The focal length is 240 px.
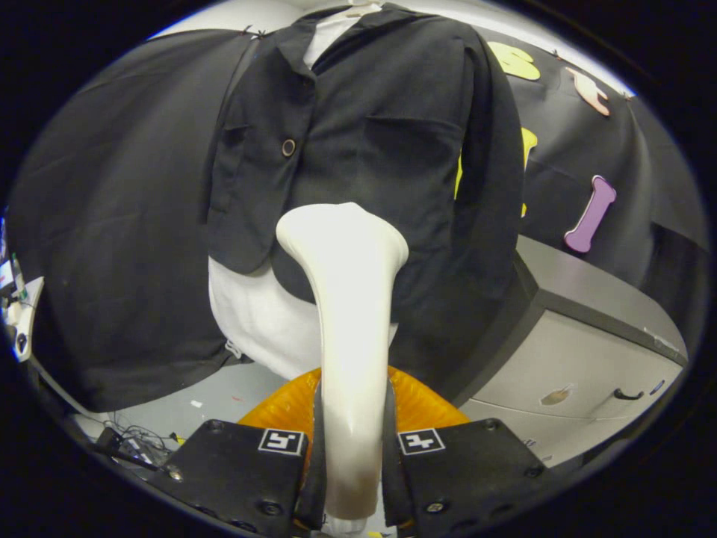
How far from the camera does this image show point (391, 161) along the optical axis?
0.22 metres

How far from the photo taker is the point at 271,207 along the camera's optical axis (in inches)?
10.84

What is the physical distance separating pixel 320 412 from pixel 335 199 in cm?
22.3

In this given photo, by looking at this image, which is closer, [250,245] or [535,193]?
[250,245]

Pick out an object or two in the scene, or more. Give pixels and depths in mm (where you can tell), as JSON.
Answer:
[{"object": "grey cabinet", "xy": [575, 351]}, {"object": "white shirt", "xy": [261, 314], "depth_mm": 313}, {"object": "grey floor", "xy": [209, 403]}, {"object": "black jacket", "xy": [365, 127], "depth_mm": 212}, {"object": "garment steamer", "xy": [347, 298], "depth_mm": 131}]

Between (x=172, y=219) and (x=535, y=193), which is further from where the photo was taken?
(x=172, y=219)

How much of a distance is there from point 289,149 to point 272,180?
0.05m

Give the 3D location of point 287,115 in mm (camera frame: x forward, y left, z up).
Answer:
(238, 92, 228)

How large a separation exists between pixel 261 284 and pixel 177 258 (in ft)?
2.20

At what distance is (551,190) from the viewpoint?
496 millimetres

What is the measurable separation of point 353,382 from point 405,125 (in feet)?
0.82

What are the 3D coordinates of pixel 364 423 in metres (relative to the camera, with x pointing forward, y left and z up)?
(0.088, -0.003, -0.081)

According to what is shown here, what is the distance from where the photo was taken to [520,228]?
0.59 m

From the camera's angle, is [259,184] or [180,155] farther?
[180,155]

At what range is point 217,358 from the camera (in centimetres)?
89.7

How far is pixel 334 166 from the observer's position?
0.24 meters

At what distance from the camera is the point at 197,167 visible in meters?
0.67

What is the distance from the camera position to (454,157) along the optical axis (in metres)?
0.21
